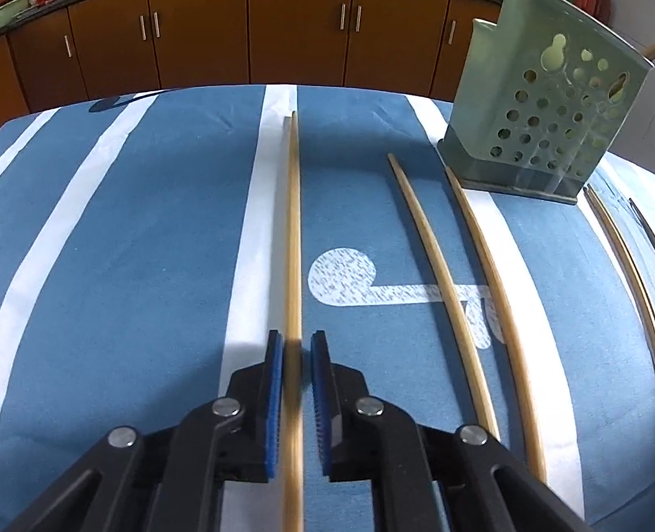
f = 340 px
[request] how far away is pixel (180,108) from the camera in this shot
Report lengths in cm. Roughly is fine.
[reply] Maybe 24 cm.
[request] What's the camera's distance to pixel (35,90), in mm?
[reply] Estimated at 948 mm.
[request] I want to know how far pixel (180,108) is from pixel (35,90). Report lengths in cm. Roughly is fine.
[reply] roughly 155 cm
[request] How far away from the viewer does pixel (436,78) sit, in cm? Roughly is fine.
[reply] I'd estimate 120 cm.
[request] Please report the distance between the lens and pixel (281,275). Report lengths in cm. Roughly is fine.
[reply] 15 cm.
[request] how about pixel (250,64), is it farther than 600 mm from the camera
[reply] yes
